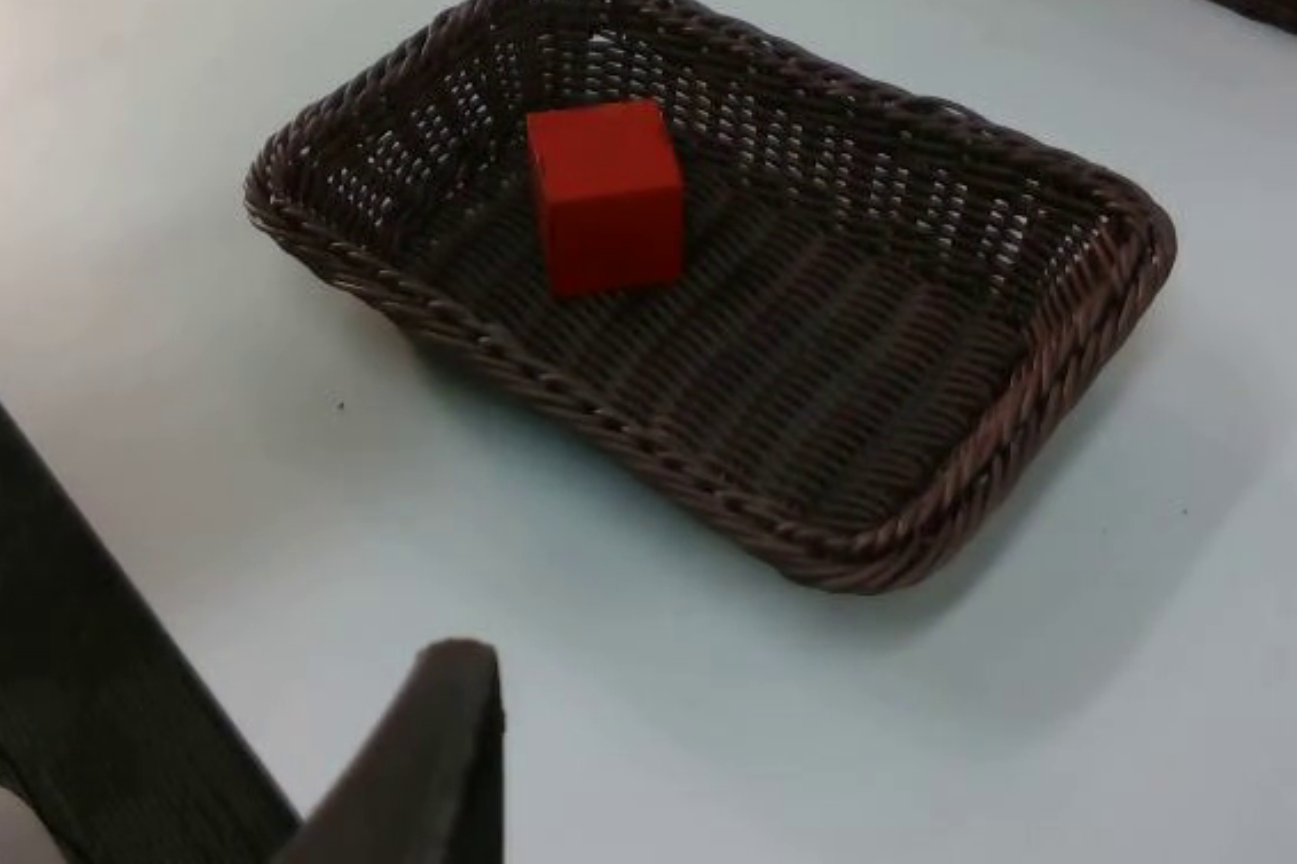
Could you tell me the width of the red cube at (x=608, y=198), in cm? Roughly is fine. Close to 5 cm.
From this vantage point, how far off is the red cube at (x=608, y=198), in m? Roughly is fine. Its depth is about 0.49 m.
